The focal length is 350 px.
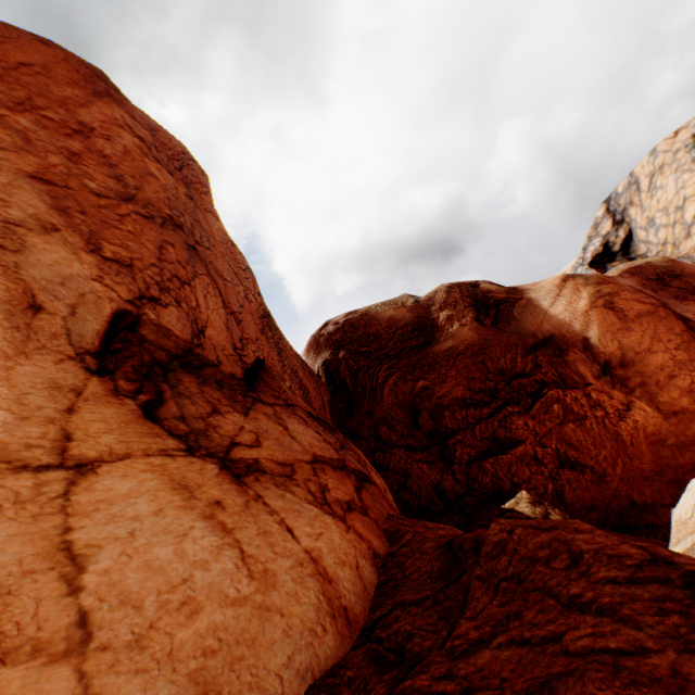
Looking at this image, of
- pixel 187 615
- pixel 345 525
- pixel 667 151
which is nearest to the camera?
pixel 187 615

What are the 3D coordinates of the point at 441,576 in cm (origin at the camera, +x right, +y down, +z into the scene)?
(105, 255, 388)

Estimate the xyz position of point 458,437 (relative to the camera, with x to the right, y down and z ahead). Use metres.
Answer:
(4.39, 3.53, 13.70)

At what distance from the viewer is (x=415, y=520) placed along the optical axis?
5824mm

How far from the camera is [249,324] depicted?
33.5 feet

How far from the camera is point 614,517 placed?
12.1 metres

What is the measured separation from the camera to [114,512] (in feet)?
10.6

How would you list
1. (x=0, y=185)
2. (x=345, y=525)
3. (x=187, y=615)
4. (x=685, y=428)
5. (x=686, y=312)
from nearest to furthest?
(x=187, y=615), (x=345, y=525), (x=0, y=185), (x=685, y=428), (x=686, y=312)

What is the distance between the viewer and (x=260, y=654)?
2.95 m

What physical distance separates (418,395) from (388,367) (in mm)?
2024

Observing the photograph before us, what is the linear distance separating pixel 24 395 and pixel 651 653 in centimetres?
550

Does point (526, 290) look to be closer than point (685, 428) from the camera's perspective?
No

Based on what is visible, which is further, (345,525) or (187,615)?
(345,525)

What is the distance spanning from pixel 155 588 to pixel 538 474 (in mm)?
13224

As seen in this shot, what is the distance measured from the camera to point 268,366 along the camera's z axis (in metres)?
9.26

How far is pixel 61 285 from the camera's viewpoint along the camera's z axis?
478cm

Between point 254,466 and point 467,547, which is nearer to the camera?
point 467,547

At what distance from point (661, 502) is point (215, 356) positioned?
1511 centimetres

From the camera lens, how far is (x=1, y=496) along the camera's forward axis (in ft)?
9.50

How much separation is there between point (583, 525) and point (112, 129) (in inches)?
435

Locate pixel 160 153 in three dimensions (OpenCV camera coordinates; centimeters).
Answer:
(-516, -534, 957)

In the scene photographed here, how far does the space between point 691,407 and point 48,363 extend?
16.9 meters

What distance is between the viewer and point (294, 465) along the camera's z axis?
17.4ft
